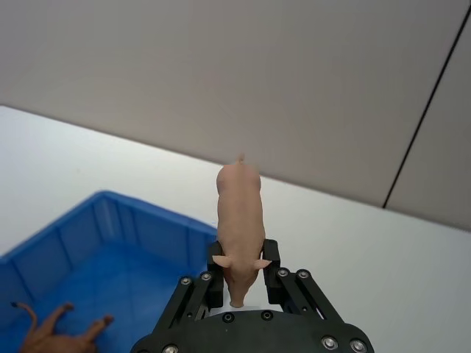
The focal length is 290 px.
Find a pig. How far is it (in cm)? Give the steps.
Location: (241, 229)
Endpoints: (217, 233), (264, 227)
Size in the image = √((264 - 217)² + (233 - 227)²) = 47 px
Physical size ≈ 2.6 cm
Distance = focal length × physical size / size in the image = 290 × 2.6 / 47 = 16.0 cm
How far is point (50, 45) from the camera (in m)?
0.577
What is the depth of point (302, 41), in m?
0.397
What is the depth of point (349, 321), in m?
0.298
